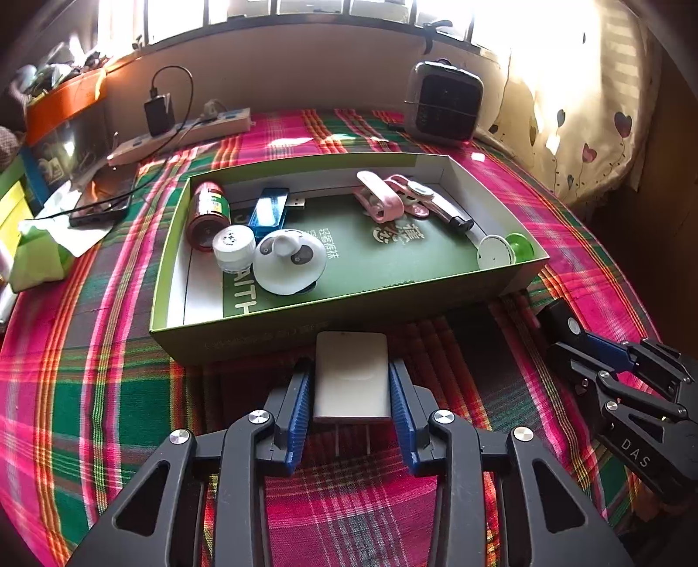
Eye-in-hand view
depth from camera for the green cardboard box at x=279, y=338
I need it in inches. Use a full sentence. The depth of the green cardboard box at x=279, y=338 is 4.7 inches.
What depth would a depth sensor at the camera report for the blue USB stick at x=270, y=209, in inches? Use a full sentence. The blue USB stick at x=270, y=209 has a depth from the camera of 6.9 inches.
Find the depth of the white plug adapter at x=350, y=379. I need it in inches. Use a full sentence. Judging by eye, the white plug adapter at x=350, y=379 is 4.3 inches from the camera.
Guess how far the white jar at x=234, y=247 is from the lens. I need it in inches. Use a full sentence. The distance from the camera to the white jar at x=234, y=247 is 5.7 inches.
Is the gap between the camera and the green-and-white cap at x=506, y=250 smaller than 10 inches? yes
Can you see whether point x=141, y=430 or point x=211, y=256 is farther from the camera? Use a full sentence. Checking point x=141, y=430 against point x=211, y=256, the farther from the camera turns out to be point x=211, y=256.
